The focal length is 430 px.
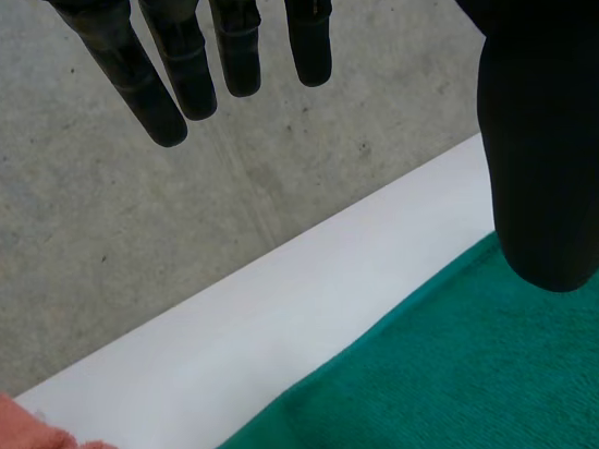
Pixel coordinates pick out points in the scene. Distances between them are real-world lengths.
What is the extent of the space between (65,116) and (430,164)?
0.560 metres

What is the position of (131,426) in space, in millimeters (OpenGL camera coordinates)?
(-135, -163, -347)

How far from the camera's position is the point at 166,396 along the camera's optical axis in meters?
0.372

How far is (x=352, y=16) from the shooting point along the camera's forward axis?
0.673m

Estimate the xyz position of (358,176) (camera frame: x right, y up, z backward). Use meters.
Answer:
(0.099, 0.080, -0.706)

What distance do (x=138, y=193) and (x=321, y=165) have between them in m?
0.273

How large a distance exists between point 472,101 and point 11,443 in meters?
0.826

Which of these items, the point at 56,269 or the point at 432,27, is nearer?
the point at 56,269

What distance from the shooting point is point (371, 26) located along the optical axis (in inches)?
27.18

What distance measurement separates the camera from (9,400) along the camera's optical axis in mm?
357

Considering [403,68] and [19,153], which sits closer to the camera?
[19,153]

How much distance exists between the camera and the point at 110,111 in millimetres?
534

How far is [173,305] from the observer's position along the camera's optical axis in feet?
1.927

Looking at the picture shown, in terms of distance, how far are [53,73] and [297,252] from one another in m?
0.365

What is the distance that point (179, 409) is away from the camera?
0.344m

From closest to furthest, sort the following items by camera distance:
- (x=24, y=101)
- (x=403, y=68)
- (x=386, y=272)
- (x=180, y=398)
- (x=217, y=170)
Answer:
(x=180, y=398) → (x=386, y=272) → (x=24, y=101) → (x=217, y=170) → (x=403, y=68)

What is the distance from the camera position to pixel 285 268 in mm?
548

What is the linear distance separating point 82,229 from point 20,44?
0.218 metres

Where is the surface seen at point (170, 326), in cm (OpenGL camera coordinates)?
(-15.5, -12.3, -52.1)

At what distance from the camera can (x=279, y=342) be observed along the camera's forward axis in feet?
1.241

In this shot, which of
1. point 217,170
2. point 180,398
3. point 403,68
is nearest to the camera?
point 180,398

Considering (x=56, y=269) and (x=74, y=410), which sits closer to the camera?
(x=74, y=410)

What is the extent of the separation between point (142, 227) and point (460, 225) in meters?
0.393
